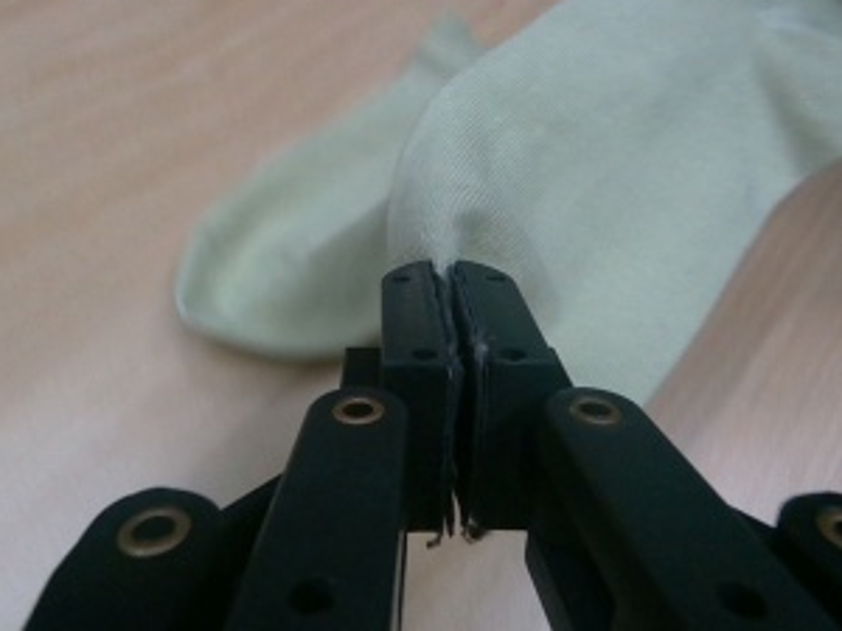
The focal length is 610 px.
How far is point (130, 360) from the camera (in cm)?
18.2
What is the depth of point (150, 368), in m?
0.181
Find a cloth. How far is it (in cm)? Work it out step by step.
Pixel: (610, 150)
Endpoints: (472, 67), (676, 359)
Size in pixels = sqrt((676 - 472)^2 + (359 - 67)^2) = 356 px
Physical size ≈ 7.4 cm
Distance from the camera = focal length * physical size / size in pixels = 610 * 7.4 / 356 = 12.7 cm
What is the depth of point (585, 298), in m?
0.126
